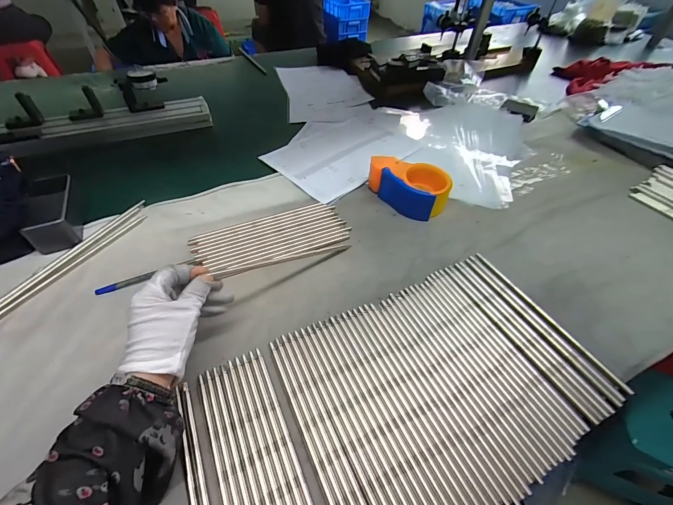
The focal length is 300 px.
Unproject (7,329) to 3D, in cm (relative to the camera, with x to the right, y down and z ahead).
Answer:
(-39.8, 9.3, 36.8)

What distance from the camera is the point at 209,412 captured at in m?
0.309

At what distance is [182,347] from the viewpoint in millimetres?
274

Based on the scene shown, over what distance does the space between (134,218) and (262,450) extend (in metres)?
0.408

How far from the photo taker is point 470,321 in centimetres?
38.6

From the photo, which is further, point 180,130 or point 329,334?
point 180,130

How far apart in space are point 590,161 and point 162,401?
85.5cm

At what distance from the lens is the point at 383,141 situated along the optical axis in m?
0.674

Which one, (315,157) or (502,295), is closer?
(502,295)

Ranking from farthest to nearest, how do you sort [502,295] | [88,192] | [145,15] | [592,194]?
[145,15], [88,192], [592,194], [502,295]

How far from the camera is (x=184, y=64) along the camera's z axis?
97.7 cm

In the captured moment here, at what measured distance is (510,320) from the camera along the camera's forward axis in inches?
15.23

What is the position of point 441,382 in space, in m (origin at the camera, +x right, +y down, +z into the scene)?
(0.115, 0.142, 0.333)

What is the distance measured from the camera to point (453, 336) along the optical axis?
1.220ft

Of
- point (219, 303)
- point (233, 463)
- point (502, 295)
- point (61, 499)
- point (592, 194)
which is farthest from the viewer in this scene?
point (592, 194)

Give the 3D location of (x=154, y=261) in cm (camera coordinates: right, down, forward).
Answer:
(-27.2, 1.4, 45.4)

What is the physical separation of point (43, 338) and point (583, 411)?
61.3 centimetres

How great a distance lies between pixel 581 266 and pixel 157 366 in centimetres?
54.2

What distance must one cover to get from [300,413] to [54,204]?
457 mm

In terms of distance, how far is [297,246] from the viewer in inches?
18.26

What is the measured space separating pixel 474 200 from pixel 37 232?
68.2cm

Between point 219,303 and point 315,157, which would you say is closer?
point 219,303

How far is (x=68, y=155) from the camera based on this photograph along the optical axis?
62.0cm
